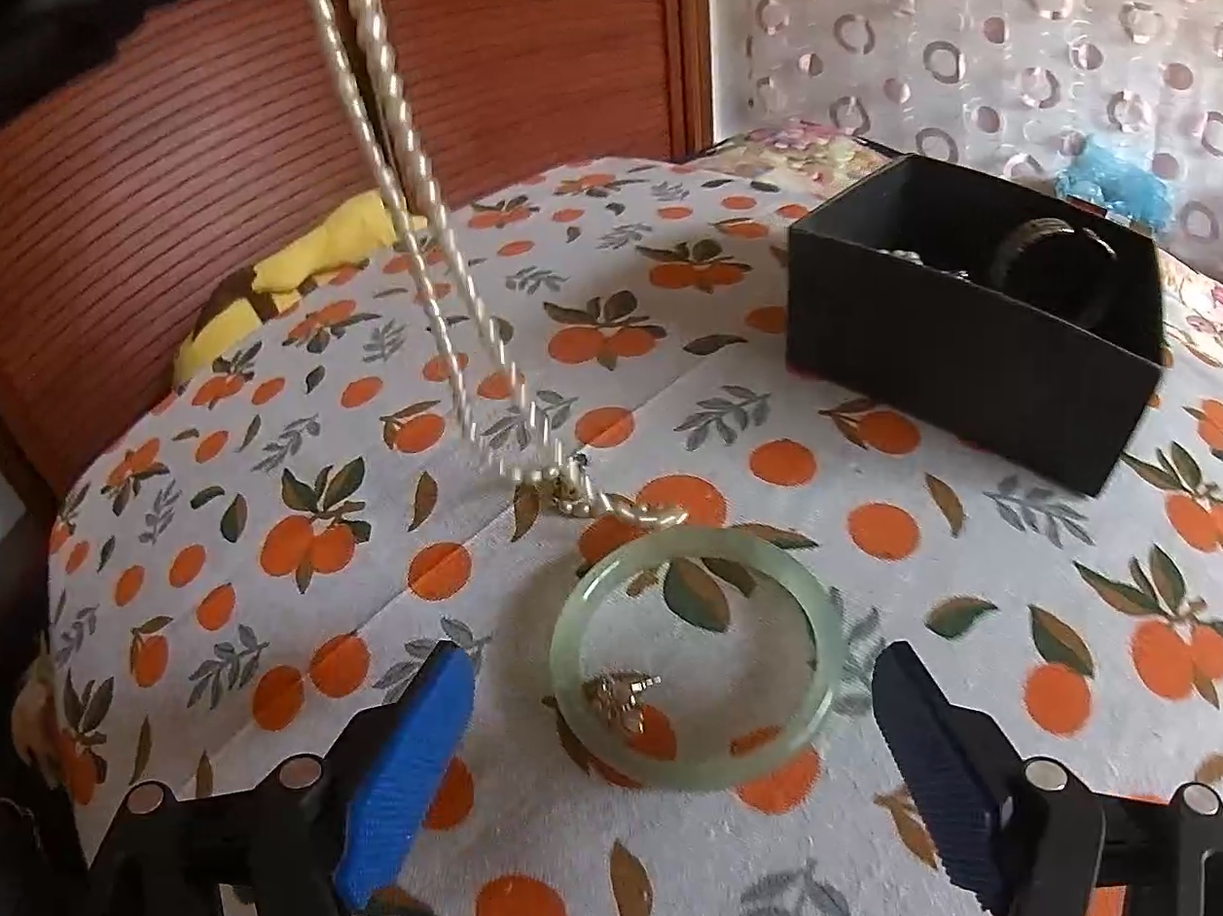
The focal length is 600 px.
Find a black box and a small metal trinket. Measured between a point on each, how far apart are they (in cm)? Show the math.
Black box: at (1052, 395), depth ≈ 15.3 cm
Small metal trinket: at (614, 692), depth ≈ 13.9 cm
Gap in the image plane ≈ 15.0 cm
Depth gap = 15.3 - 13.9 = 1.4 cm
Total distance = √(gap in the image plane² + depth gap²) = √(15.0² + 1.4²) = 15.1 cm
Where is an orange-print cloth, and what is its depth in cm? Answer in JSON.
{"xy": [543, 912], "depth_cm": 10.5}
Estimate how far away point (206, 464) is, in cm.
21.3
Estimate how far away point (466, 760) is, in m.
0.13
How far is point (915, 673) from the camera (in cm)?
9.4
